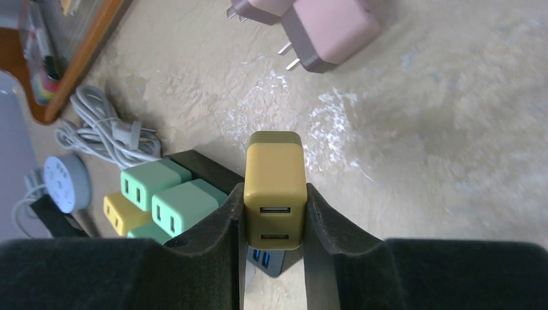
**Order the pink plugs at [326, 29] and point [192, 165] by distance to the camera: which is closest?**
the pink plugs at [326, 29]

**Need to know how much deeper point [265, 119] is than the yellow plug at [274, 187]. Round it.**
0.12 m

**What is the distance between the pink plugs at [326, 29] and point [128, 50], measured point to point? Round it.**
0.29 m

**Say the depth of point [422, 103]. Round it.**
0.16 m

**Estimate the true distance between the yellow plug at [274, 187] and point [265, 119]. Round it.**
0.13 m

**Check if point [128, 50] is closer to camera than point [242, 191].**
no

**Can you estimate how far point [192, 165] is from point [411, 201]? Round it.**
0.19 m

**How far back from the lens is point [367, 154]? Round it.**
0.18 m

